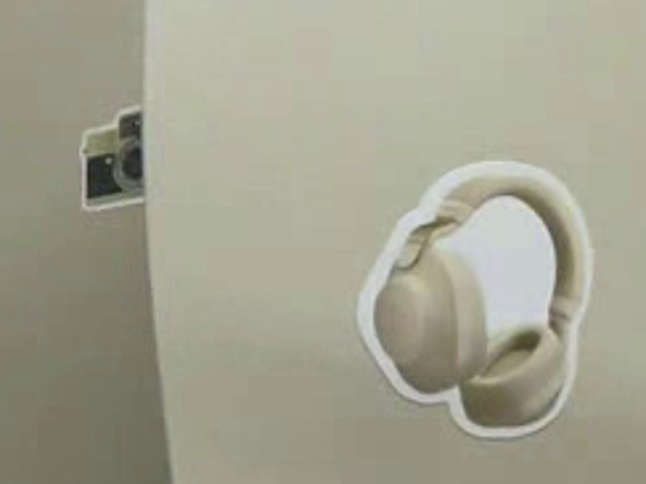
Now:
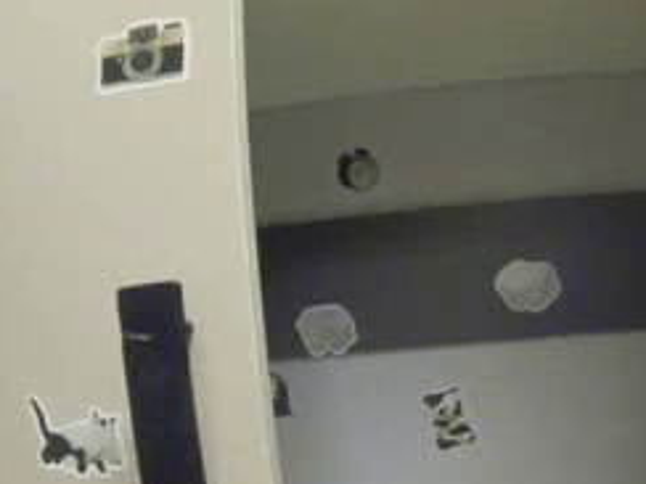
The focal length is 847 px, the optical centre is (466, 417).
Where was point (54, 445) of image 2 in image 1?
out of view
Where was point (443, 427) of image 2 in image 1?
out of view
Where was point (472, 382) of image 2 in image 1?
out of view
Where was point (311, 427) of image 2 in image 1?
out of view
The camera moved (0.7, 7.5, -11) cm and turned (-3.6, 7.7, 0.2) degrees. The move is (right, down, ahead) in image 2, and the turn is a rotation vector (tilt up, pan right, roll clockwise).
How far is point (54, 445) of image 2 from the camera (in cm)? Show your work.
In image 1: out of view, so can't triangulate
Depth by eye ≈ 38.0 cm
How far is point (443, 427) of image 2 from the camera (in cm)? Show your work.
In image 1: out of view, so can't triangulate
Depth by eye ≈ 64.1 cm
